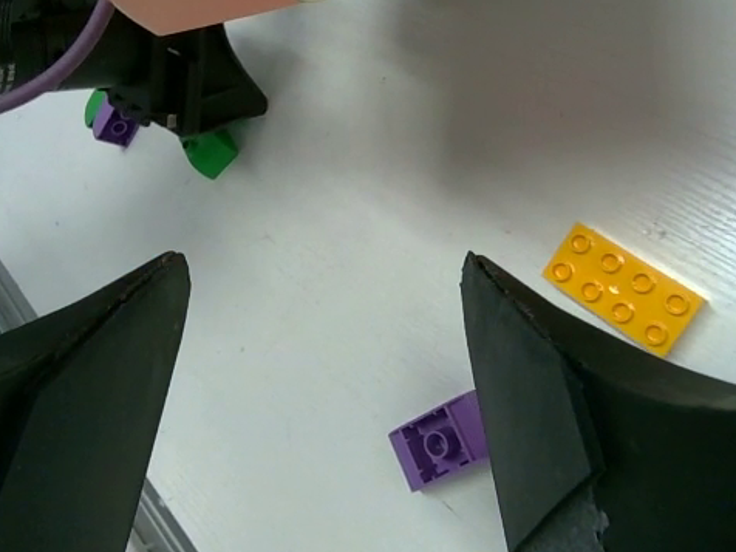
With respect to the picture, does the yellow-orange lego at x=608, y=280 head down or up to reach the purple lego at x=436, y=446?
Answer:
Down
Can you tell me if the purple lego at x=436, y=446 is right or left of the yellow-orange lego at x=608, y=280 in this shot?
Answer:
Left
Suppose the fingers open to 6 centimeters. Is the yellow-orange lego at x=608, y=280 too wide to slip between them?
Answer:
No
